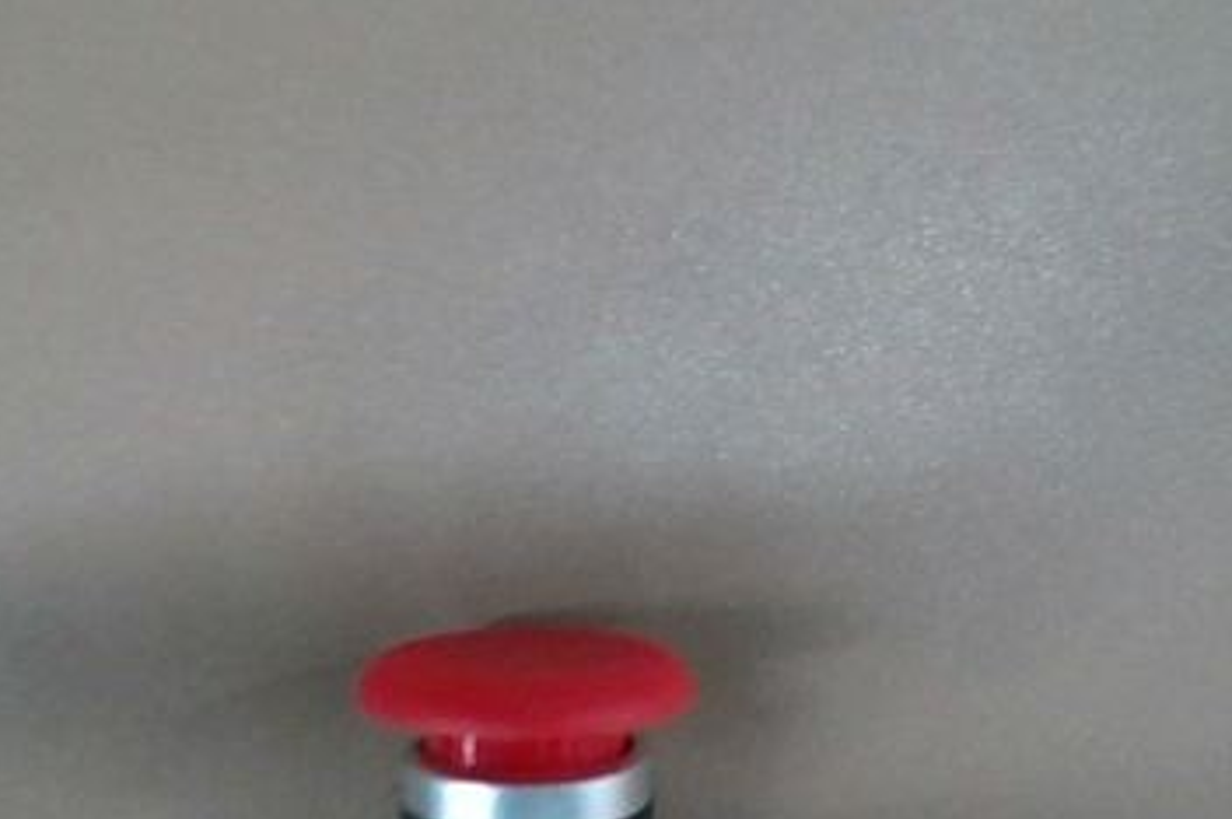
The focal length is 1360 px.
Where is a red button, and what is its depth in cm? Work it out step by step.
Position in the image: (505, 705)
Opposite edges: (362, 705), (687, 705)
Size in the image = 687 - 362 = 325 px
Actual size ≈ 3.9 cm
Distance = focal length * actual size / size in the image = 1360 * 3.9 / 325 = 16.3 cm
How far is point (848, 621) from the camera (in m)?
0.182
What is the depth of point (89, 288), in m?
0.181
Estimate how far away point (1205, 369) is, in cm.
17.8
